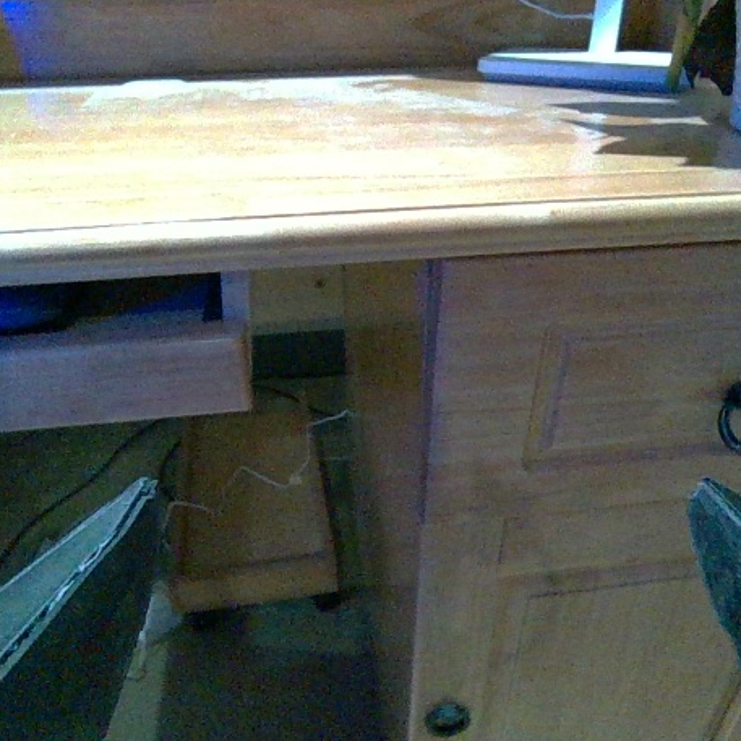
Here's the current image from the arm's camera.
How much left-right adjustment before the fingers are lined up with the pull-out tray located at (60, 383)? [inches] Return JSON. Count right as positive.
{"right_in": -6.5}
Work out how far left or right the mouse located at (25, 307) is from the claw. [inches] Return JSON. Count right as positive.
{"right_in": -7.2}
how far forward must the claw go to be level with the mouse located at (25, 307)
[inches] Return JSON.
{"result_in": 8.6}
